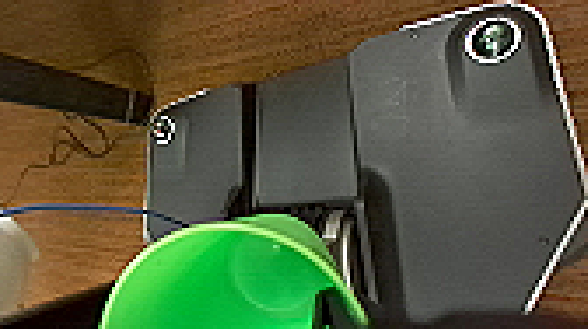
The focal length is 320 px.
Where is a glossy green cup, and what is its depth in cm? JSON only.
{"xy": [232, 285], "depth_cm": 17.2}
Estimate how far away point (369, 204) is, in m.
0.40
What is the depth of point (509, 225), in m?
0.34
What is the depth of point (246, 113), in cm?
55.1
